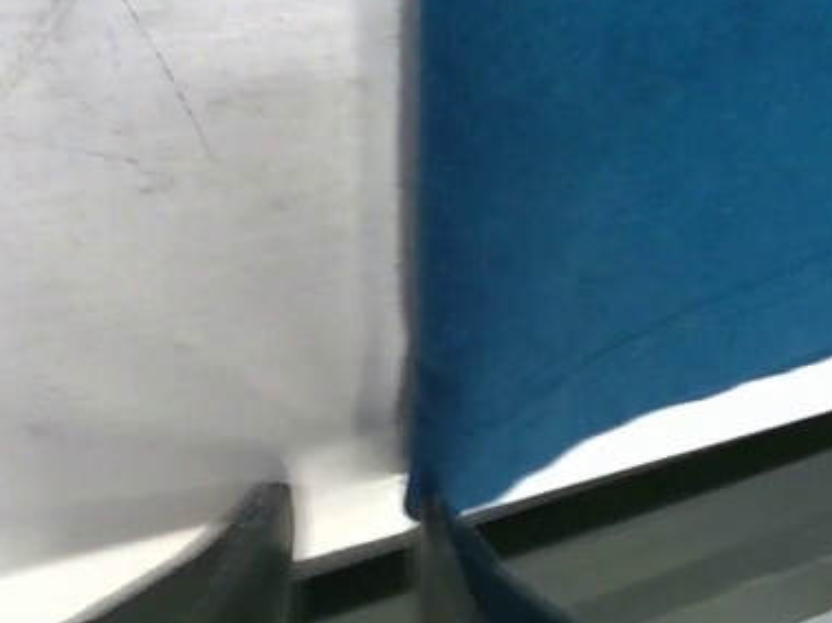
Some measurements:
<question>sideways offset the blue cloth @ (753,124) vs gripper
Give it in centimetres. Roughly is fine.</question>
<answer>Right 6 centimetres</answer>
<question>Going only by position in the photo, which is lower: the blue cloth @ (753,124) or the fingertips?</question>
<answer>The fingertips</answer>
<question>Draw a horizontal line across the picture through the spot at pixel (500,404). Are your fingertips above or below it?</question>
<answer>Below</answer>
